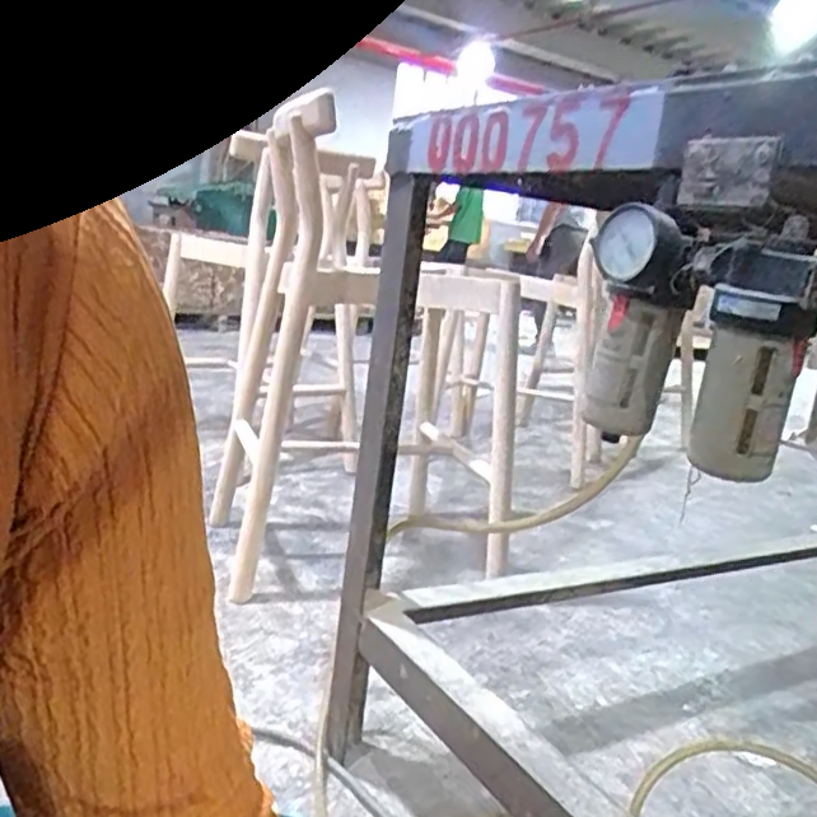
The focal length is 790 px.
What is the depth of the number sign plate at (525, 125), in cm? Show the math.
Opposite edges: (390, 138), (660, 127)
Real span: about 22.2 cm
Span in the image = sqrt((660 - 390)^2 + (138 - 127)^2) = 270 px
Distance = focal length * real span / span in the image = 790 * 22.2 / 270 = 65.0 cm
